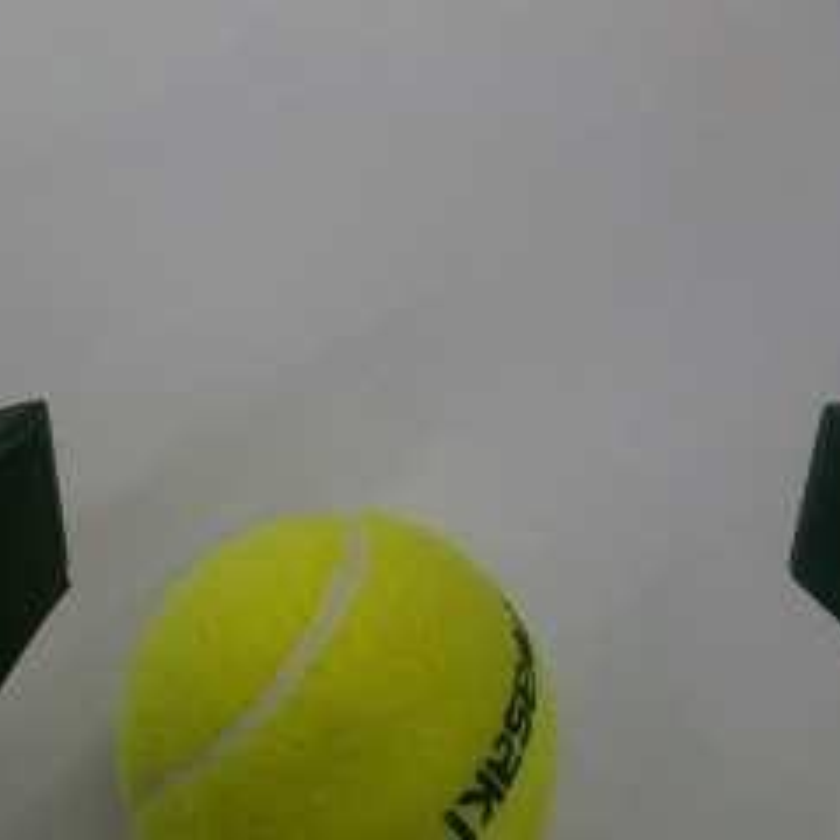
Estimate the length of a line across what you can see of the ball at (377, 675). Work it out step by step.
Actual span ≈ 5.8 cm
Endpoints: (127, 675), (544, 675)
Span in pixels = 544 - 127 = 417 px
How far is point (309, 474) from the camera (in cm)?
17.4
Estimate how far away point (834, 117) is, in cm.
28.6
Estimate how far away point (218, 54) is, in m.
0.22
